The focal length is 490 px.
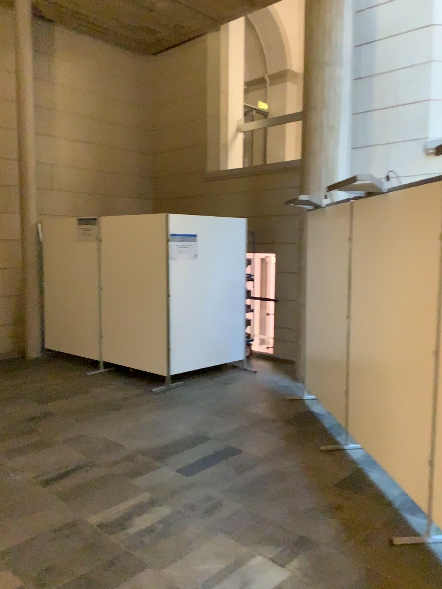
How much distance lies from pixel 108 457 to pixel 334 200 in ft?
8.75

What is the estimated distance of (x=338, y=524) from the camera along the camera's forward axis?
9.08 ft

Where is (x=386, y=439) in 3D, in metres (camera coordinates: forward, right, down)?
(3.17, 1.08, 0.99)

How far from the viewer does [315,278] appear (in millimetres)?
4559

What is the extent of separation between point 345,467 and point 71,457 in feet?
6.55

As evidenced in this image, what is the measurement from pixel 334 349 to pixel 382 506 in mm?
1465

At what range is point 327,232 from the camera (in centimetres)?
427

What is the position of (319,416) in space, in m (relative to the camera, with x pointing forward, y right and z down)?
(4.45, 0.91, 1.17)

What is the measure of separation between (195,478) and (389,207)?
2.21 m

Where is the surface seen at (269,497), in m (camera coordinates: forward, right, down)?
(3.06, 0.31, 1.31)

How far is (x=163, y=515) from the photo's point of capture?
286 cm

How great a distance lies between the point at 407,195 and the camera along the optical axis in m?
2.88

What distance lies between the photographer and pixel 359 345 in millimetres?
3643

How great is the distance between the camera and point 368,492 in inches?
123

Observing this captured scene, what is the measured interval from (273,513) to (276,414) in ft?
5.52

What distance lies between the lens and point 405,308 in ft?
9.56

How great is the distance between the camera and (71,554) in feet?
8.20

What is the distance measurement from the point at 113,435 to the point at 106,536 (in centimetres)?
139
